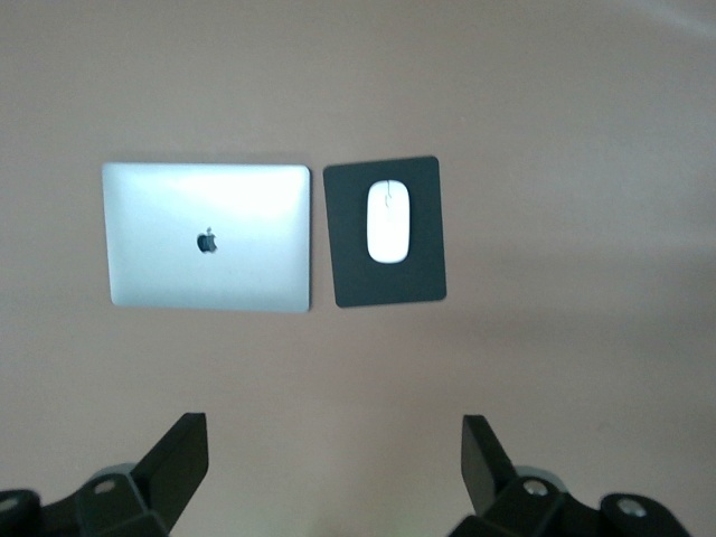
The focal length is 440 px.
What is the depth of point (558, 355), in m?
0.644
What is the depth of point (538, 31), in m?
0.578
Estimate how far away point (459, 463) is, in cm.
67.9
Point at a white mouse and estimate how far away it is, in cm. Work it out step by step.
Position in the image: (388, 198)
Edges: (388, 180), (388, 263)
Size in the image = 263 - 180 = 83 px
Real size ≈ 11.7 cm
Depth = focal length * real size / size in the image = 440 * 11.7 / 83 = 62.0 cm
